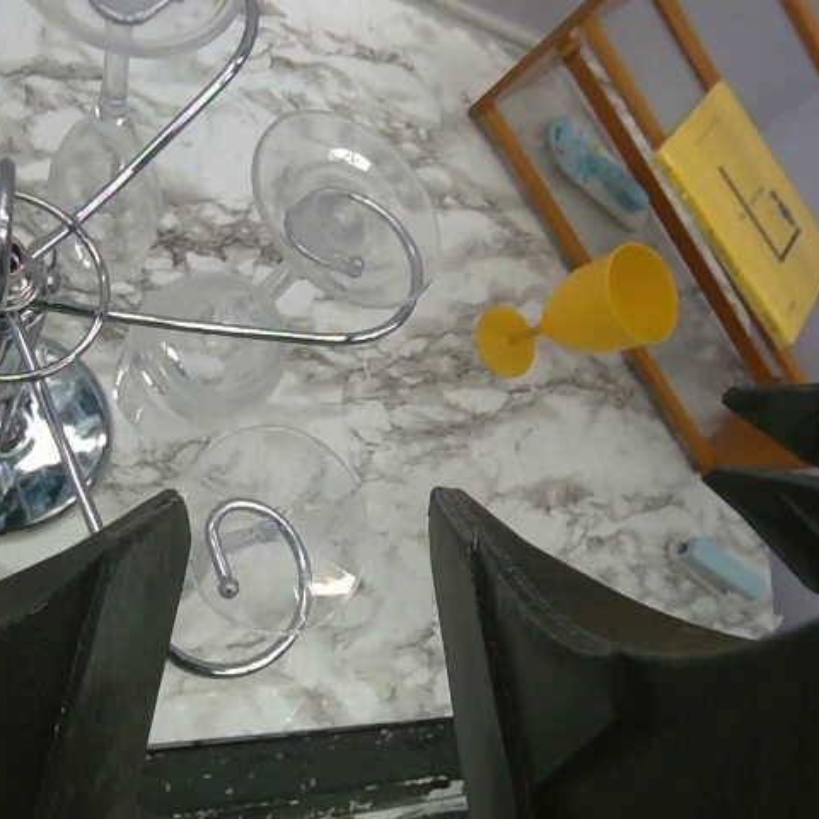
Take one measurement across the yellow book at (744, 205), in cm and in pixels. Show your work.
True size ≈ 21.3 cm
Opposite edges: (688, 117), (810, 308)
Size in the image = √((810 − 688)² + (308 − 117)²) = 227 px
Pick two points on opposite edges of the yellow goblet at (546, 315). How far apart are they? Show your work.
True size ≈ 18.1 cm
Opposite edges: (477, 333), (674, 285)
Size in the image = √((674 − 477)² + (333 − 285)²) = 203 px
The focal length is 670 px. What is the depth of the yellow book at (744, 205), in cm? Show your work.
Depth = focal length × true size ÷ size in the image = 670 × 21.3 ÷ 227 = 62.9 cm
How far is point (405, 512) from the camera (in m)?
0.594
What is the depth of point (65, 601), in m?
0.084
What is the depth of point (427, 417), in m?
0.620
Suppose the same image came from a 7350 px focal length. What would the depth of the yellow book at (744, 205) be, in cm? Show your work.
Depth = focal length × true size ÷ size in the image = 7350 × 21.3 ÷ 227 = 689.7 cm
